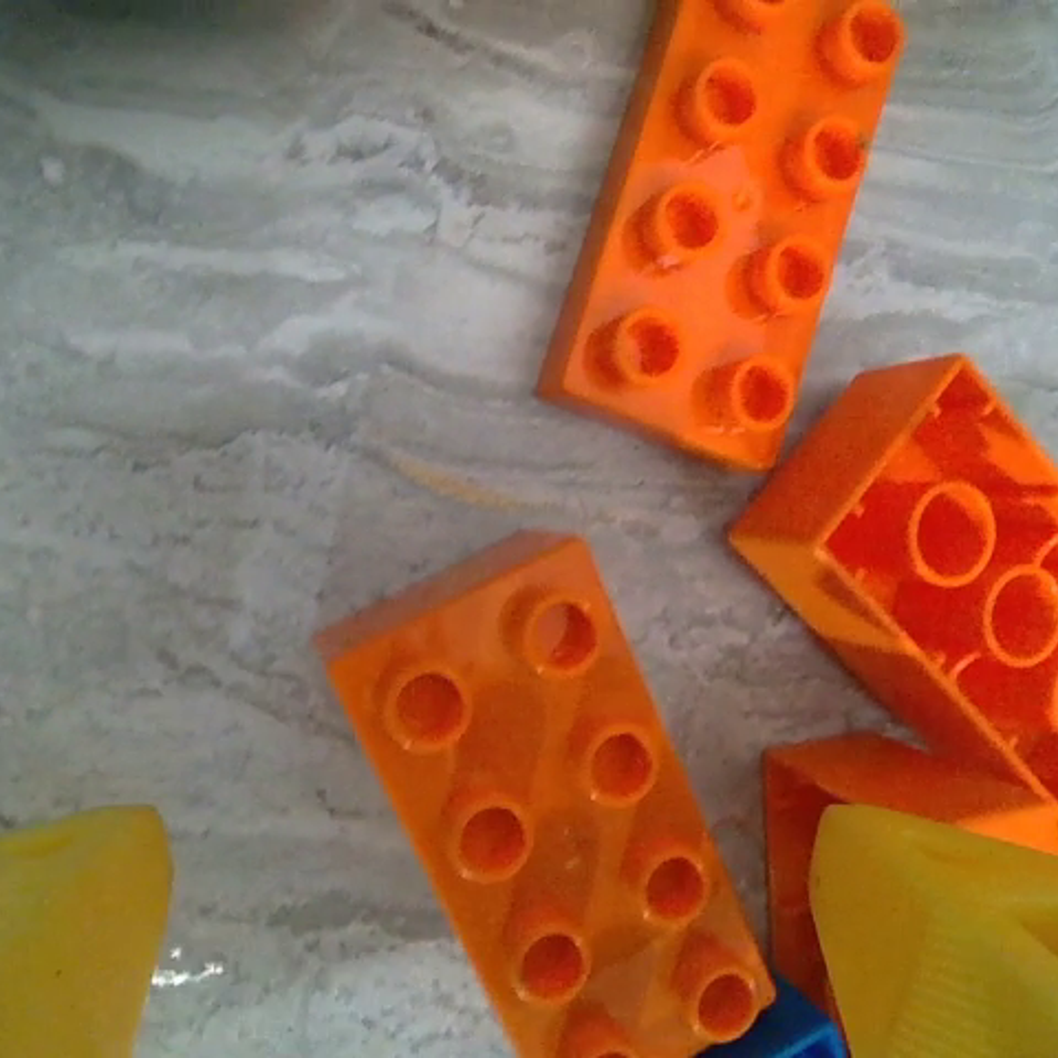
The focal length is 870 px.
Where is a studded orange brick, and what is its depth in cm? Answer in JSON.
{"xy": [545, 794], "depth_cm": 9.5}
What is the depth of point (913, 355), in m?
0.129
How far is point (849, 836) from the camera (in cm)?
8.4
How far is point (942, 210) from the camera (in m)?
0.129
